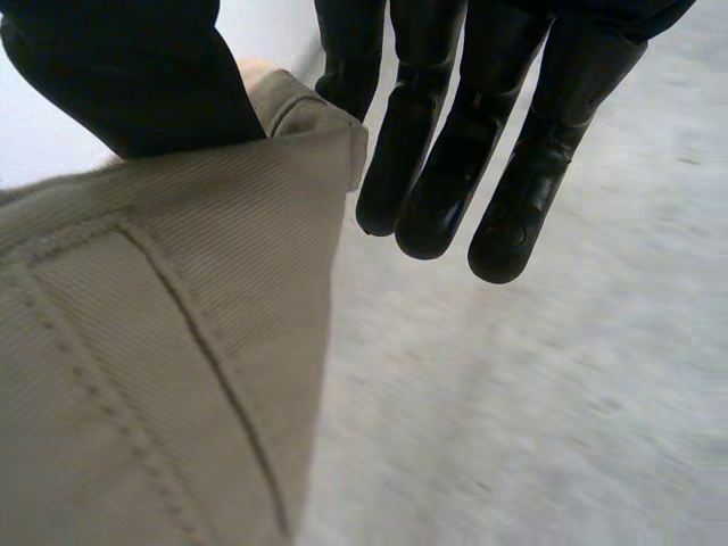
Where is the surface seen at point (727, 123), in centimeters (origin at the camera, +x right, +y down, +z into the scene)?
(52.3, -20.8, 63.3)

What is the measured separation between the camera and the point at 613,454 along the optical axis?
0.514 m

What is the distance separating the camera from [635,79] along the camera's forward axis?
711 millimetres

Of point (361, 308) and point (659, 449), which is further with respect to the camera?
point (361, 308)

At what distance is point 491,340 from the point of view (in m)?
0.617

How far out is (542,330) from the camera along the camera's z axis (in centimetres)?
60.1

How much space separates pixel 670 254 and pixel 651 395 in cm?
19.1

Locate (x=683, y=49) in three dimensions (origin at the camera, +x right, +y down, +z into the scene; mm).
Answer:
(509, -347, 700)

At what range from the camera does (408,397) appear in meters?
0.621

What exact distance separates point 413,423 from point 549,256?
30.5 centimetres

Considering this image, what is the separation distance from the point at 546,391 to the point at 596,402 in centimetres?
5.7

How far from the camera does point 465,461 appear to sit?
0.561m

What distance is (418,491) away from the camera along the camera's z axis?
22.20 inches

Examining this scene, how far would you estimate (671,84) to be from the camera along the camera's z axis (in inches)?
26.94

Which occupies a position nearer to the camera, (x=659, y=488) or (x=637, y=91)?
(x=659, y=488)

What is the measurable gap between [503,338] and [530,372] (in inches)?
2.23

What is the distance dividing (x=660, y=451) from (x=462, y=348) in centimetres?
25.1

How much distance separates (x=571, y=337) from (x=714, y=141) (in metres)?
0.354

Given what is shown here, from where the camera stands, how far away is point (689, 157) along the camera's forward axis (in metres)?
0.631

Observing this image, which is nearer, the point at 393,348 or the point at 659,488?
the point at 659,488

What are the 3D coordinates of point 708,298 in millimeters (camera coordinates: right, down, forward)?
(432, 36, 551)
